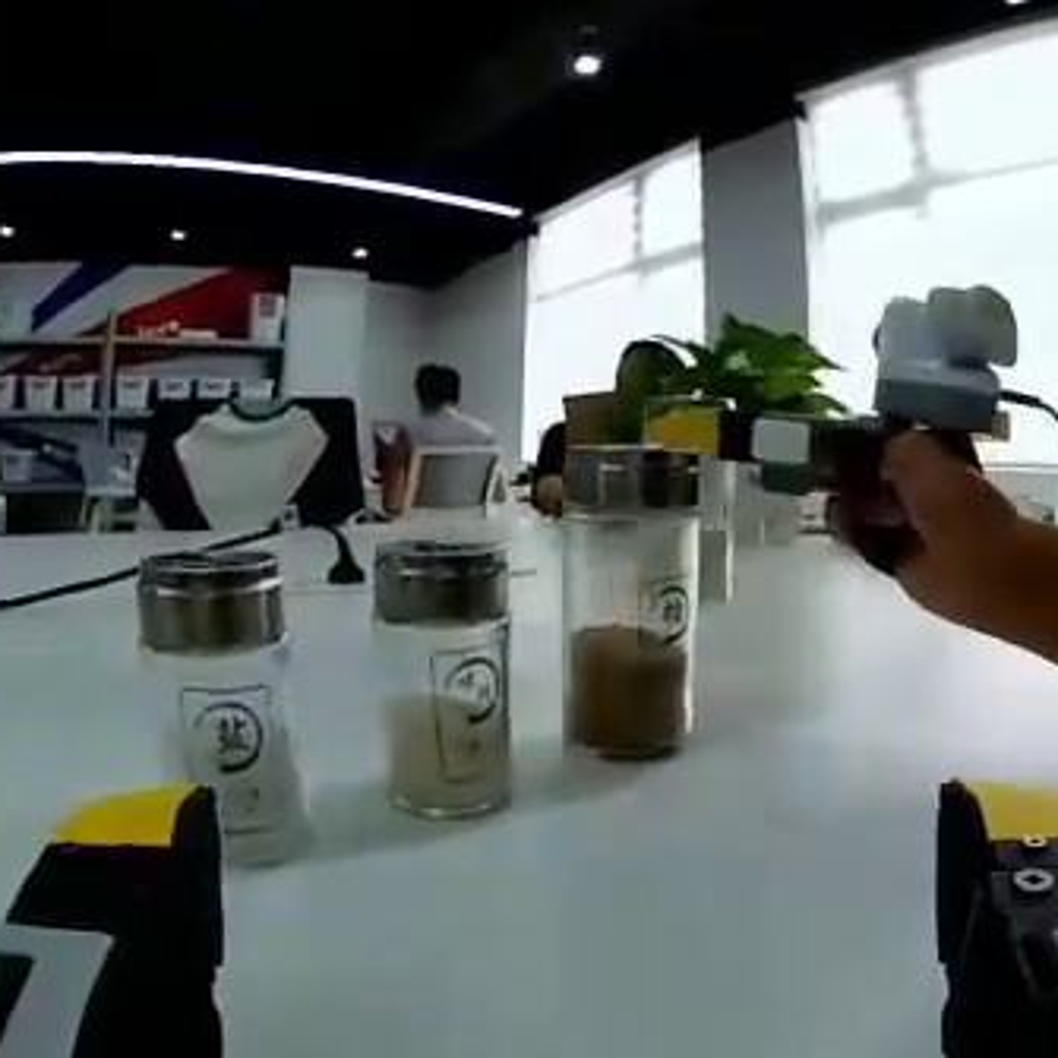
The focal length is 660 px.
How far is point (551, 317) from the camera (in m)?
4.331
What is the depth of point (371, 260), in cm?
512.4
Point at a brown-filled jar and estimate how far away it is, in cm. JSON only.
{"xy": [630, 554], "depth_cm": 24.3}
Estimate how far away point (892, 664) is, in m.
0.367
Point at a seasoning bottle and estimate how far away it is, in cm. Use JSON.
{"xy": [440, 592], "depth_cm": 19.7}
